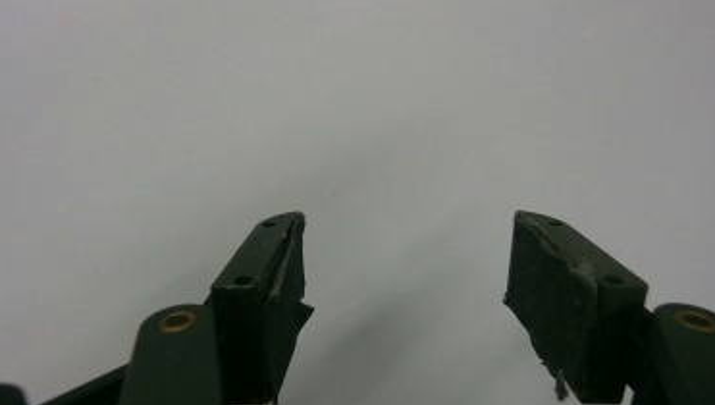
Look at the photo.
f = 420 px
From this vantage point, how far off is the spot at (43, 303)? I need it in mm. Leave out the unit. 148
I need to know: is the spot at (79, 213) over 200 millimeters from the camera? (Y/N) N
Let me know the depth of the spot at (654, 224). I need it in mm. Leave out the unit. 160
